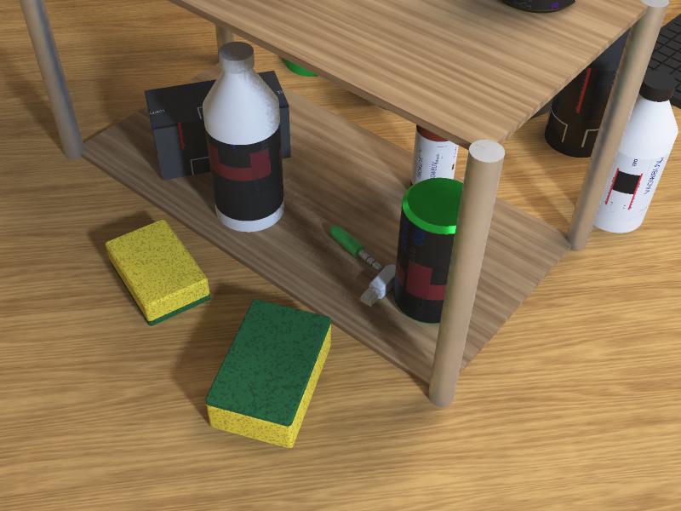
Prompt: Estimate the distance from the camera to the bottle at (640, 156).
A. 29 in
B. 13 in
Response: A

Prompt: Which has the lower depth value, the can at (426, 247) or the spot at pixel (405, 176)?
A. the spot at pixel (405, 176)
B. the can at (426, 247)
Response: B

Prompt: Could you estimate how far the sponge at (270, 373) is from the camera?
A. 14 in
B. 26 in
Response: B

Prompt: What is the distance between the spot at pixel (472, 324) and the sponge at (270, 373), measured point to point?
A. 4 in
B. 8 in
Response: B

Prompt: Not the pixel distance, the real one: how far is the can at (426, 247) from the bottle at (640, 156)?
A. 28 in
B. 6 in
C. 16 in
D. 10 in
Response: D

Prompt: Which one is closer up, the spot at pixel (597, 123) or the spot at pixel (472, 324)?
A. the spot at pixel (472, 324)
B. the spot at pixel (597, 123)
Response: A

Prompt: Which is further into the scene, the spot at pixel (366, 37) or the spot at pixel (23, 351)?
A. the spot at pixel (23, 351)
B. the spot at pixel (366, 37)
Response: A

